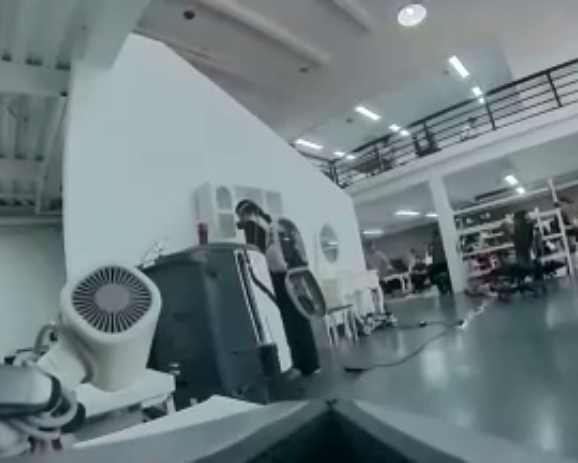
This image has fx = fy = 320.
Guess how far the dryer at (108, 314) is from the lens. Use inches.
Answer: Maybe 8.4 in.
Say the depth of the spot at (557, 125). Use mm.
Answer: It's roughly 4148 mm from the lens.
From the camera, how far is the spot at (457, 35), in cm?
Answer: The camera is 553.1 cm from the spot at (457, 35).
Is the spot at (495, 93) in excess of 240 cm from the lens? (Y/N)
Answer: Y
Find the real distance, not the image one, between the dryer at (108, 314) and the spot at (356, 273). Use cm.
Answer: They're about 418.5 cm apart.
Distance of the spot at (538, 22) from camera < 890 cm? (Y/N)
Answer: Y
